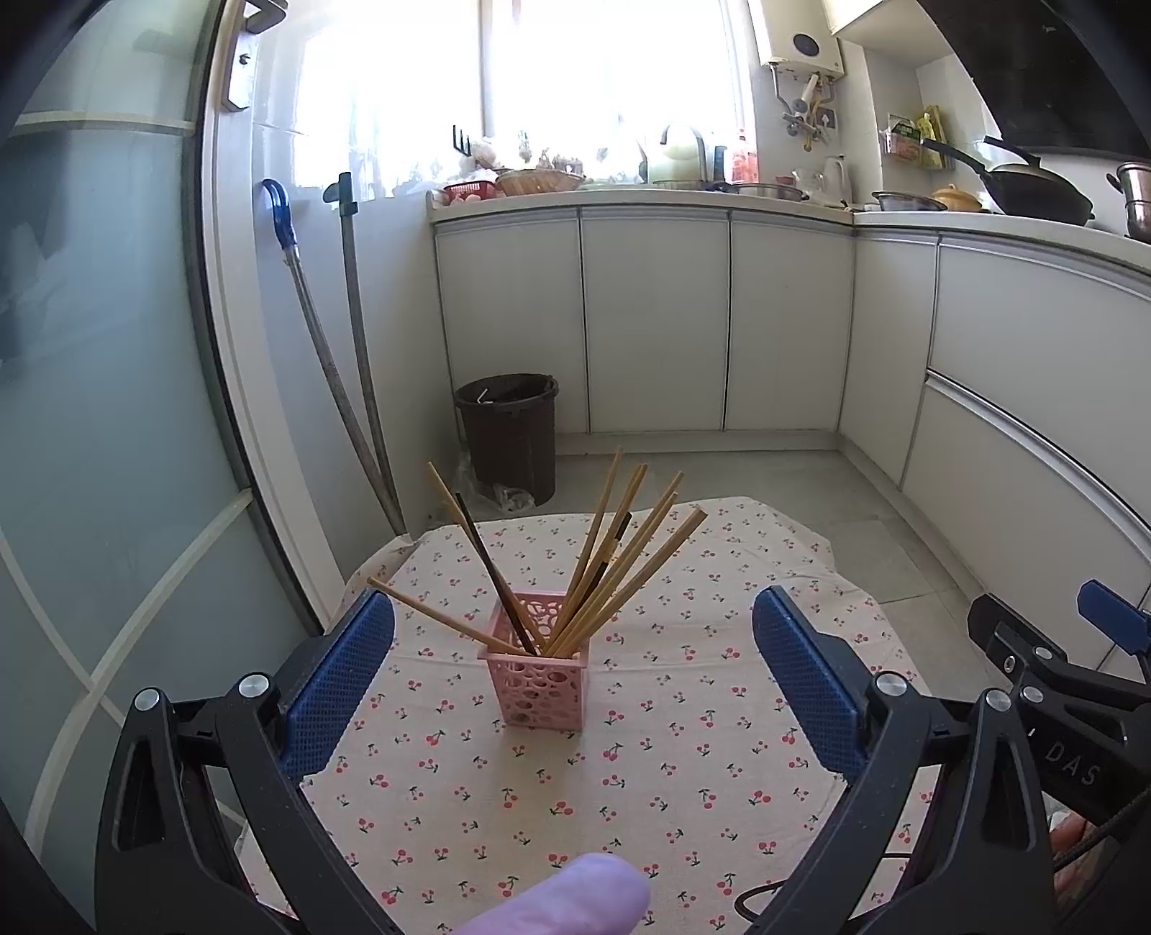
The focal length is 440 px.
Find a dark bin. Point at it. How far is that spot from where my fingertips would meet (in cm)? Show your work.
Where the fingertips would meet: at (575, 585), depth ≈ 13.1 cm
Dark bin: at (511, 431), depth ≈ 101.5 cm
Forward = object depth - fingertip depth = 101.5 - 13.1 = 88.4 cm
Right of the fingertips ≈ -15.0 cm
Down from the fingertips ≈ -12.2 cm
Straight-line distance = sqrt(forward^2 + right^2 + down^2) = sqrt(88.4^2 + (-15.0)^2 + (-12.2)^2) = 90.5 cm
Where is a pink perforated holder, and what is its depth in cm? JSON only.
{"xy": [538, 676], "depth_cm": 29.6}
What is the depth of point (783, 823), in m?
0.22
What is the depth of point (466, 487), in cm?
107.7
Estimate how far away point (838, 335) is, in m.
1.12
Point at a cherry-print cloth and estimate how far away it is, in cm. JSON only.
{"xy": [647, 755], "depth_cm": 30.2}
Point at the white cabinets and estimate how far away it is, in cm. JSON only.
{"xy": [647, 325], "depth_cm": 115.8}
